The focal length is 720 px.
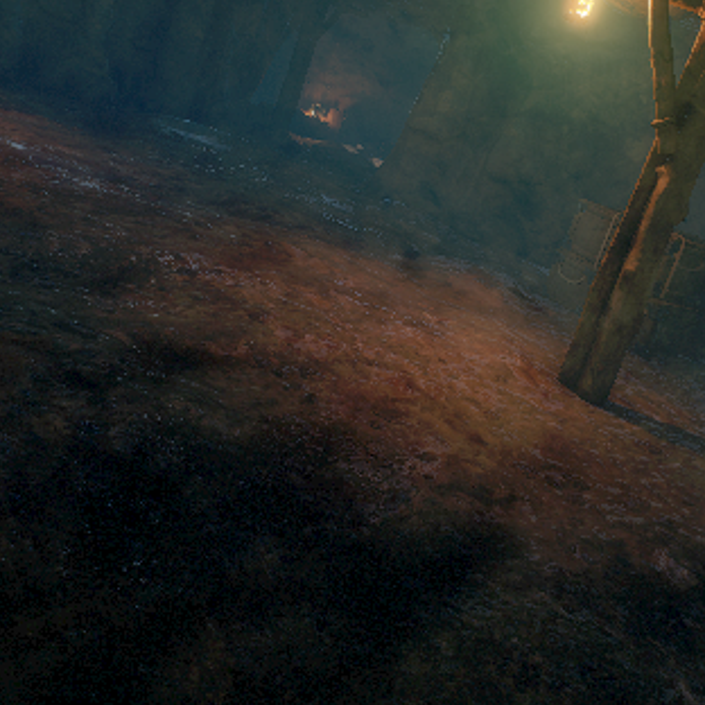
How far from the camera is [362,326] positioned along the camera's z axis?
7.05 m

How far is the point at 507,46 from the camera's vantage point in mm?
14556

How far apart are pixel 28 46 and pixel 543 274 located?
10.8 m

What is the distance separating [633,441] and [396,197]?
10.4 metres

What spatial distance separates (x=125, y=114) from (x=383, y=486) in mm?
12338

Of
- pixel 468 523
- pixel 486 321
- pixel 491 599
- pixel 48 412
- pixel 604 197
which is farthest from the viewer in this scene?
pixel 604 197

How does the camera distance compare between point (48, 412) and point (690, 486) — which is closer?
point (48, 412)

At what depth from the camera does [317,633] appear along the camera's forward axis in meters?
3.34

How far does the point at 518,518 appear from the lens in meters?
4.69

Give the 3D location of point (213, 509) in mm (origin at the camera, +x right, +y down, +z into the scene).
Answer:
(-654, 736, 3945)

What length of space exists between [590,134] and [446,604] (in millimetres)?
13511

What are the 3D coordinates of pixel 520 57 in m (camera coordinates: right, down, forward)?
(3.68, -6.42, 14.57)

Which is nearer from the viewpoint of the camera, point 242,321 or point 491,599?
point 491,599

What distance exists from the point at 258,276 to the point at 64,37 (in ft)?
33.2

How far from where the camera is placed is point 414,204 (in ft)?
50.1

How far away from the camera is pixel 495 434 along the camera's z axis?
18.8ft

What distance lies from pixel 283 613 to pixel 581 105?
13735 mm

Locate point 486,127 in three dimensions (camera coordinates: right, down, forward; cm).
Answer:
(304, -506, 1537)

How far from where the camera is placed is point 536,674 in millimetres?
3298

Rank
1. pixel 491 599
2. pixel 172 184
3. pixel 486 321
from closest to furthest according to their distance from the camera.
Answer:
pixel 491 599, pixel 486 321, pixel 172 184

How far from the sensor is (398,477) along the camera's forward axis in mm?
4722

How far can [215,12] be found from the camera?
16.1 m

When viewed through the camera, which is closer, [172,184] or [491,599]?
[491,599]
